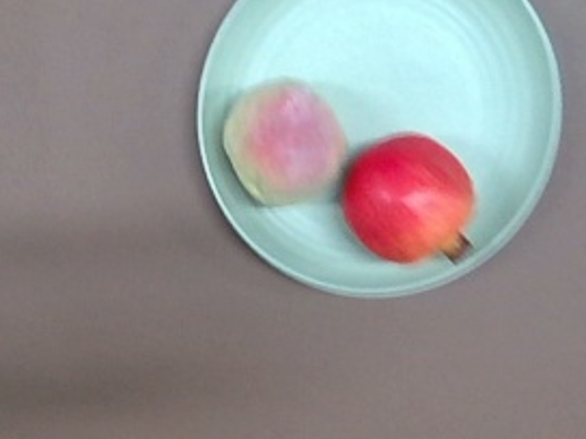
the green plate near (412, 33) depth estimate - 21 in
the dull pink-and-green fruit near (283, 138) z-depth - 19 in
